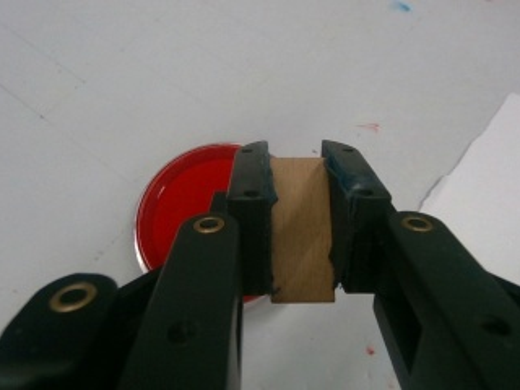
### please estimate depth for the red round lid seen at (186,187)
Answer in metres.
0.166 meters

